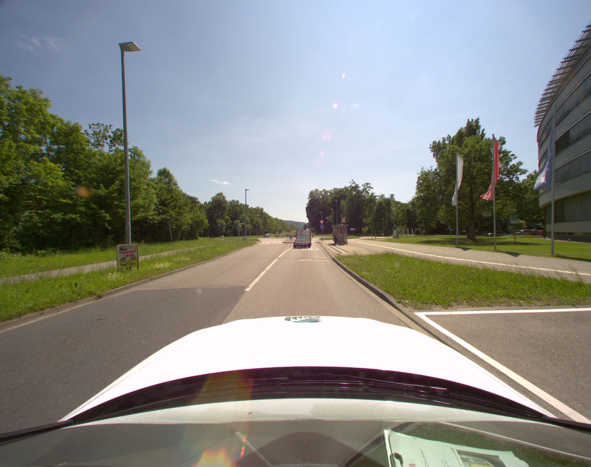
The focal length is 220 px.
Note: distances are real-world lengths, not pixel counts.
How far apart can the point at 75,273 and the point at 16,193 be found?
16.3 meters

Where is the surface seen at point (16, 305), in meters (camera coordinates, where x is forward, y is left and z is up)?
(4.37, 5.59, -1.44)

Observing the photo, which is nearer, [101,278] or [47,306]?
[47,306]

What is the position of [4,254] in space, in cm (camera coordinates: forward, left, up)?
(1302, 1740, -131)

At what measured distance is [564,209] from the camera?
2545 centimetres

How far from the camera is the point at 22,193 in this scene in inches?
635

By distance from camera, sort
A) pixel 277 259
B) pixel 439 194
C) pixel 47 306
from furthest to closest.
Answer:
pixel 439 194 → pixel 277 259 → pixel 47 306

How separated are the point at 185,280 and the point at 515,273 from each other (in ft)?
32.7

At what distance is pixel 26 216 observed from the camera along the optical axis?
1481 cm

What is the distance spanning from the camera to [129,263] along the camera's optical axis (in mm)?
8490

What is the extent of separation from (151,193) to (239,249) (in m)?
10.5

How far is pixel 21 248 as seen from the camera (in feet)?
47.6

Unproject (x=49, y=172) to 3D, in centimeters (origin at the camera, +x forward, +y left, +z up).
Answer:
(1534, 1733, 406)

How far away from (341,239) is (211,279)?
18.9 metres

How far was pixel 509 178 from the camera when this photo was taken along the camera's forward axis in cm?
2095

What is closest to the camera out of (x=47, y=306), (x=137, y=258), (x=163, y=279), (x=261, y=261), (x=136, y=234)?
(x=47, y=306)

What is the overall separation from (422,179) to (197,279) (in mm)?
29297

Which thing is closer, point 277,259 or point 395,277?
point 395,277

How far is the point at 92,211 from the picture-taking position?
1803 centimetres

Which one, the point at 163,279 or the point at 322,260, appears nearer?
the point at 163,279

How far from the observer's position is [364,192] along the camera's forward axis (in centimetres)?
7961

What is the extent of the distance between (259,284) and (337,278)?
261cm

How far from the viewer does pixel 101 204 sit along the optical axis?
19.3 m
